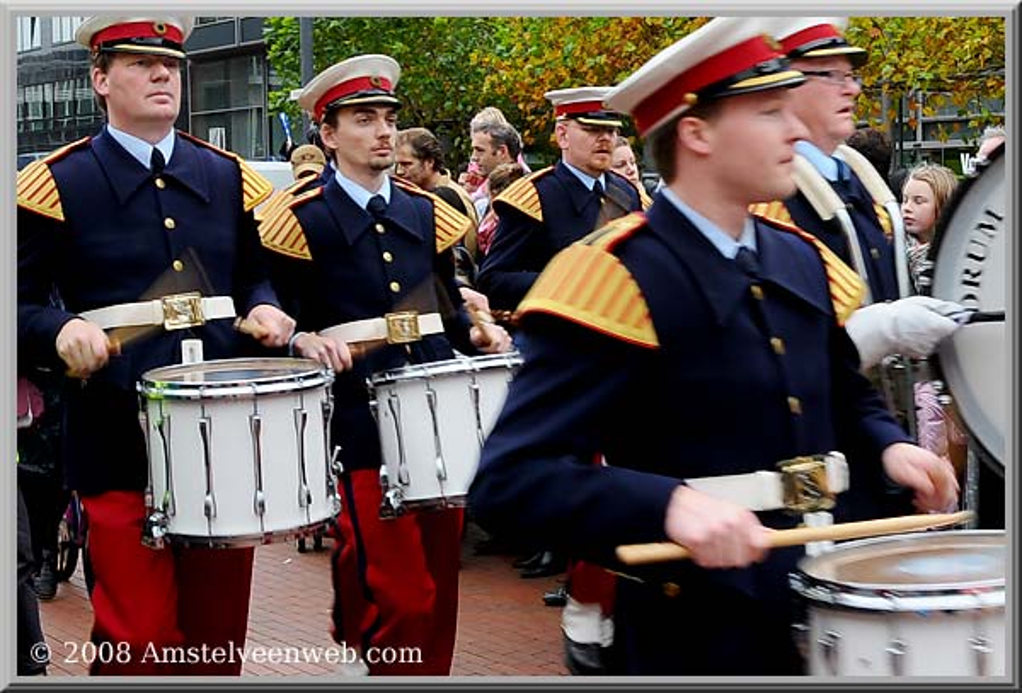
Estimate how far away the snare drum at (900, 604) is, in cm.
259.8
